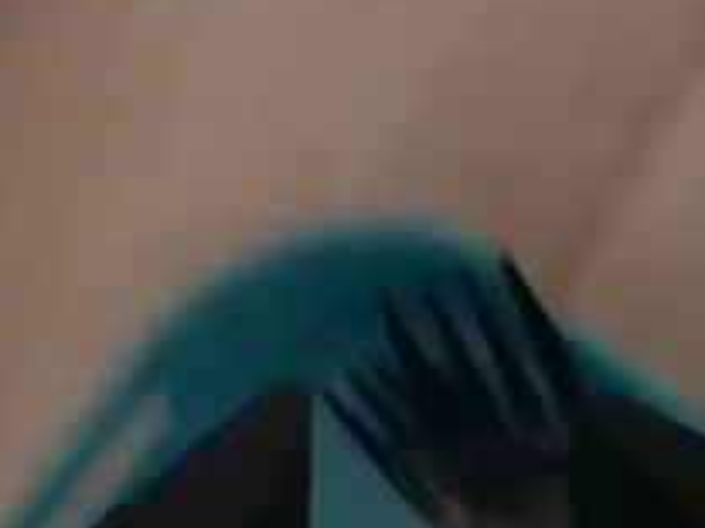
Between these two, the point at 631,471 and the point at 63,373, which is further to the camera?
the point at 63,373

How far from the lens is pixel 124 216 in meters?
0.24

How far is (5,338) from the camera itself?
24.1 cm

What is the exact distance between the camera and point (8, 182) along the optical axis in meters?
0.24

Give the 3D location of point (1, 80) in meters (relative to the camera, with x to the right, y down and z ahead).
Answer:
(-0.076, -0.040, 0.238)

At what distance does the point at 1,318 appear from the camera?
0.24 meters

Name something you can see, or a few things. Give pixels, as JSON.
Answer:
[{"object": "dark-tined fork", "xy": [461, 424]}]

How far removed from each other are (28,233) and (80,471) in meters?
0.05

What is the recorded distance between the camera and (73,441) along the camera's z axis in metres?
0.24

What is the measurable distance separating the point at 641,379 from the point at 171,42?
119 millimetres

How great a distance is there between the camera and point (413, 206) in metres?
0.23

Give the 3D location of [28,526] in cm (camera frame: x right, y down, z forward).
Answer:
(-7.1, 5.8, 24.2)

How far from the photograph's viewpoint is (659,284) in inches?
8.75

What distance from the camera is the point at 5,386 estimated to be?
0.24m
